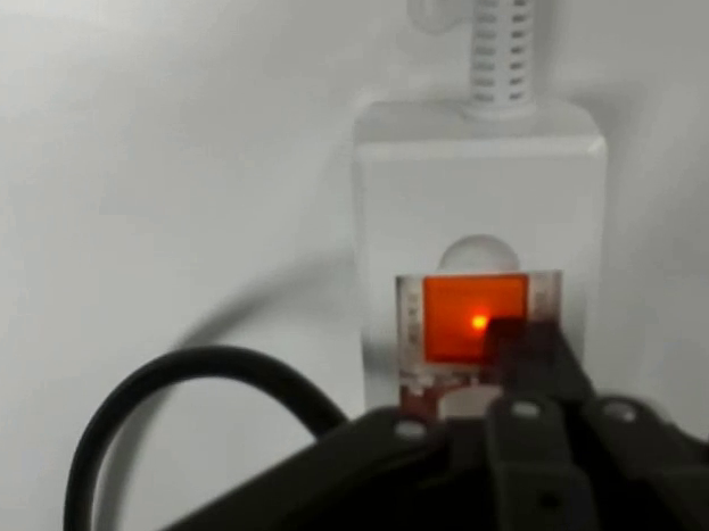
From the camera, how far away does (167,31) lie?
7.35 inches

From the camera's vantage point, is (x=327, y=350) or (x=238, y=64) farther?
(x=327, y=350)

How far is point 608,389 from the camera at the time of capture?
217mm

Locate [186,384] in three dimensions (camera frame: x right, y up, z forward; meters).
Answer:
(-0.044, -0.032, 0.221)

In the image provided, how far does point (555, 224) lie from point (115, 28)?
10.5 cm

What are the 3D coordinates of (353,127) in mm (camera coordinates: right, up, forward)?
(0, 32, 192)

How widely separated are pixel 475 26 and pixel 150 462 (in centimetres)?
14.4

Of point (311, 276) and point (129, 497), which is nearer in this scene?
point (311, 276)

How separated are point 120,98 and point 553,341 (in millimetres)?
112

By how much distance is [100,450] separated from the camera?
219 millimetres

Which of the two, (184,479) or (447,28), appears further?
(184,479)

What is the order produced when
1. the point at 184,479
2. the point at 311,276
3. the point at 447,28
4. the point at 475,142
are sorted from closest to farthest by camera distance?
the point at 475,142
the point at 447,28
the point at 311,276
the point at 184,479

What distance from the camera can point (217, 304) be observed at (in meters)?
0.212

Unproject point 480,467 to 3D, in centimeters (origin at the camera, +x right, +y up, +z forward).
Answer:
(1.8, -3.0, 12.1)

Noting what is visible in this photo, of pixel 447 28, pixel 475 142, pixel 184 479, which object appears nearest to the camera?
pixel 475 142

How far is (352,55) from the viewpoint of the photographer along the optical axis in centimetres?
18.7

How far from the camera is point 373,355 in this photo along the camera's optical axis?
180 millimetres

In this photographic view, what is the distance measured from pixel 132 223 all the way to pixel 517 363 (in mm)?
105

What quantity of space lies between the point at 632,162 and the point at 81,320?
14.2cm

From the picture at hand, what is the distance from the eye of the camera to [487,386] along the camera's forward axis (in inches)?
6.69

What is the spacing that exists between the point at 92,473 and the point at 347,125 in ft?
0.376

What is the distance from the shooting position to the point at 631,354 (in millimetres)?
213

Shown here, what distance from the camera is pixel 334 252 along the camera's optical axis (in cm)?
20.5
